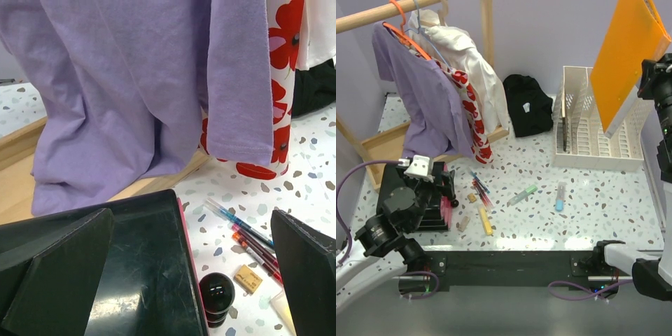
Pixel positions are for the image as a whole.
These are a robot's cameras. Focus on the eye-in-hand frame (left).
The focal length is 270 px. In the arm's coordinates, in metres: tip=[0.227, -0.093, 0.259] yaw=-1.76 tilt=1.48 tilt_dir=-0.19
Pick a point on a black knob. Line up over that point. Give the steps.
Black knob: at (217, 292)
Spot straight below the gripper: (196, 257)
Offset right in the image ≈ 0.016 m
Offset up in the image ≈ -0.020 m
Image right, in the arm's axes = (cos(yaw), sin(yaw)) = (cos(-1.76), sin(-1.76)) = (-0.188, -0.982)
Image up, in the arm's axes = (-sin(yaw), cos(yaw)) = (0.982, -0.188)
Move = offset right × image right + offset up × image up = 0.016 × (-0.188, -0.982) + (-0.020) × (0.982, -0.188) = (-0.023, -0.012) m
Goal = tip + move = (0.227, -0.093) + (-0.023, -0.012) = (0.204, -0.105) m
Distance to move = √((-0.023)² + (-0.012)²) = 0.026 m
Lined up to begin with (within 0.02 m)? 0.026 ≥ 0.02, so no
